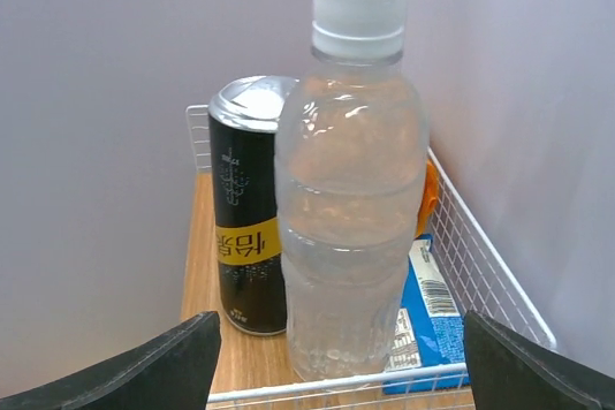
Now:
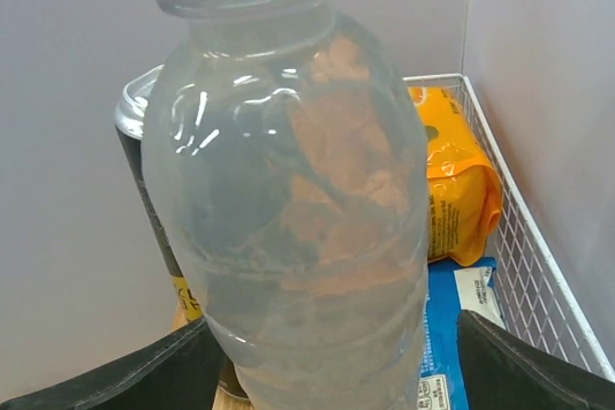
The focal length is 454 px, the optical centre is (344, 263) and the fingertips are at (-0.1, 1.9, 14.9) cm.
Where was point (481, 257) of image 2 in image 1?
[422, 233]
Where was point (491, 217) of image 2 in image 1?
[430, 202]
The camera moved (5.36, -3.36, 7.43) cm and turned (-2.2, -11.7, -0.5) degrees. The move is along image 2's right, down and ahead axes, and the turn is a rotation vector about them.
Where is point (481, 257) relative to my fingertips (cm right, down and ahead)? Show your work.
In image 1: (422, 233)
Lens distortion: small
Corrected for the turn = (422, 233) rotated by (2.2, 11.7, 0.5) degrees = (523, 214)
Shift in y = 214 - 257 = -43 px
Pixels from centre = 214 - 263 = -49 px
Depth = (focal length × move down - pixels from centre × move ahead) / shift = (454 × (-3.36) - (-49) × 7.43) / (-43) = (-1525.44 - (-364.07)) / (-43) = -1161.37 / (-43) = 27.0 cm
Right of the camera = (x - centre x) × depth / focal length = (481 - 344) × 27.0 / 454 = 8.1 cm
Down from the camera = (y - centre y) × depth / focal length = (257 - 263) × 27.0 / 454 = -0.4 cm
Offset = (right, down, depth) - fingertips = (8.1, -0.4, 27.0) - (-0.1, 1.9, 14.9) = (8.2, -2.3, 12.1) cm
Is that point where the fingertips would close? no
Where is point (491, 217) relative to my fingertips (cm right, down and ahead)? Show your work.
In image 1: (430, 202)
Lens distortion: small
Corrected for the turn = (430, 202) rotated by (2.2, 11.7, 0.5) degrees = (533, 181)
Shift in x = 533 - 491 = 42 px
Pixels from centre = 533 - 344 = 189 px
Depth = (focal length × move right - pixels from centre × move ahead) / shift = (454 × 5.36 - 189 × 7.43) / 42 = (2433.44 - 1404.27) / 42 = 1029.17 / 42 = 24.5 cm
Right of the camera = (x - centre x) × depth / focal length = (491 - 344) × 24.5 / 454 = 7.9 cm
Down from the camera = (y - centre y) × depth / focal length = (217 - 263) × 24.5 / 454 = -2.5 cm
Offset = (right, down, depth) - fingertips = (7.9, -2.5, 24.5) - (-0.1, 1.9, 14.9) = (8.0, -4.4, 9.6) cm
Is that point where the fingertips would close? no
